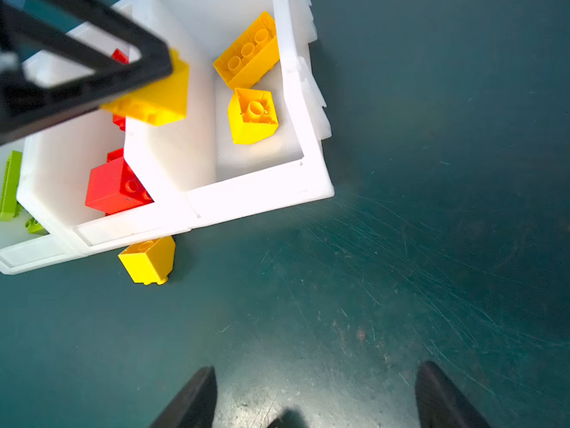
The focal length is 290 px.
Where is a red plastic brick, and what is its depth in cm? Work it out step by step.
Location: (118, 193)
Opposite edges: (100, 166), (122, 210)
Span in pixels = sqrt((122 - 100)^2 + (210 - 166)^2) = 49 px
True span ≈ 3.9 cm
Distance = focal length * true span / span in pixels = 290 * 3.9 / 49 = 23.1 cm
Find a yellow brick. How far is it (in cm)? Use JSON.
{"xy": [146, 258], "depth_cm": 24.0}
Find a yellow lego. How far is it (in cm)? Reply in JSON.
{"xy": [250, 58], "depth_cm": 24.9}
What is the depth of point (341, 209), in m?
0.218
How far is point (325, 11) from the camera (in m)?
0.262
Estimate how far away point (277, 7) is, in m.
0.181
